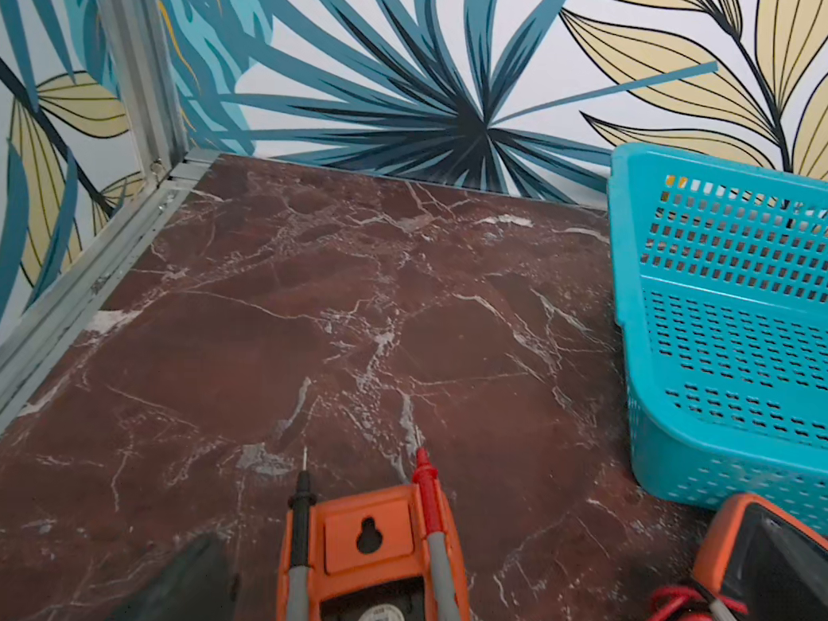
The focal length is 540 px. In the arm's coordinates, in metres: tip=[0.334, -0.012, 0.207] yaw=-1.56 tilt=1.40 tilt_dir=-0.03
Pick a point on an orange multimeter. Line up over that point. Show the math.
Orange multimeter: pixel (377, 607)
Going straight down, the gripper lands: below the image
Gap right in the image ≈ -0.017 m
Gap up in the image ≈ 0.051 m
Image right, in the arm's axes = (cos(yaw), sin(yaw)) = (cos(-1.56), sin(-1.56)) = (0.011, -1.000)
Image up, in the arm's axes = (-sin(yaw), cos(yaw)) = (1.000, 0.011)
Move = gap right × image right + gap up × image up = -0.017 × (0.011, -1.000) + 0.051 × (1.000, 0.011) = (0.051, 0.018) m
New position = tip + move = (0.334, -0.012) + (0.051, 0.018) = (0.385, 0.006) m
Length of the move = √(0.051² + 0.018²) = 0.054 m
Lined up already (within 0.02 m)? 0.054 ≥ 0.02, so no
